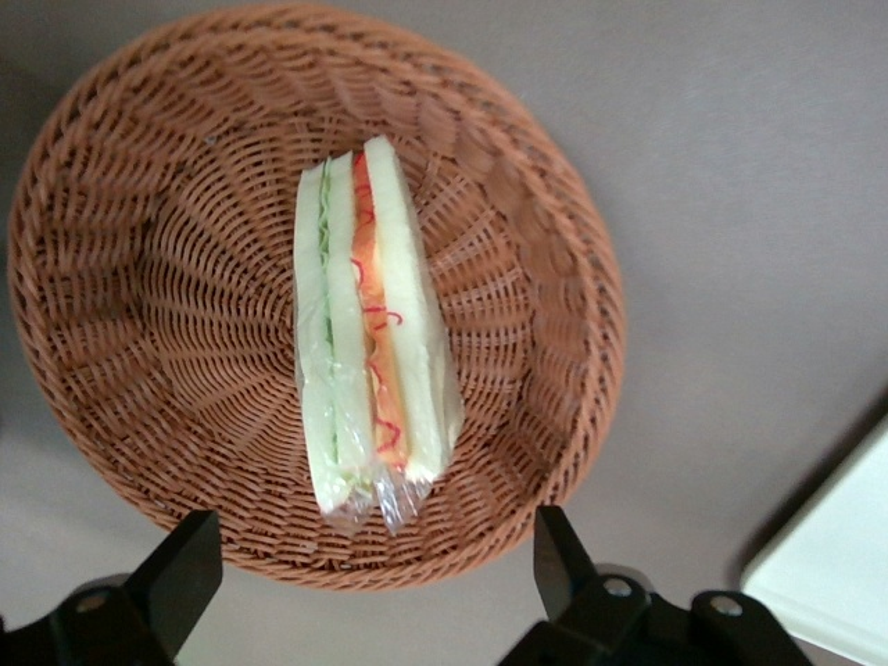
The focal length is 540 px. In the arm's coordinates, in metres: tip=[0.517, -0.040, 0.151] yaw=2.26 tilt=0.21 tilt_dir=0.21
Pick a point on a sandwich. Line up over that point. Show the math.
Sandwich: at (368, 339)
Spot straight below the gripper: (419, 465)
Gap right in the picture ≈ -0.022 m
Gap up in the picture ≈ 0.036 m
Picture right, in the arm's axes = (cos(yaw), sin(yaw)) = (cos(2.26), sin(2.26)) = (-0.636, 0.772)
Picture up, in the arm's axes = (-sin(yaw), cos(yaw)) = (-0.772, -0.636)
Move = gap right × picture right + gap up × picture up = -0.022 × (-0.636, 0.772) + 0.036 × (-0.772, -0.636) = (-0.014, -0.040) m
New position = tip + move = (0.517, -0.040) + (-0.014, -0.040) = (0.503, -0.080) m
Length of the move = √((-0.014)² + (-0.040)²) = 0.042 m
Lined up already (within 0.02 m)? 0.042 ≥ 0.02, so no
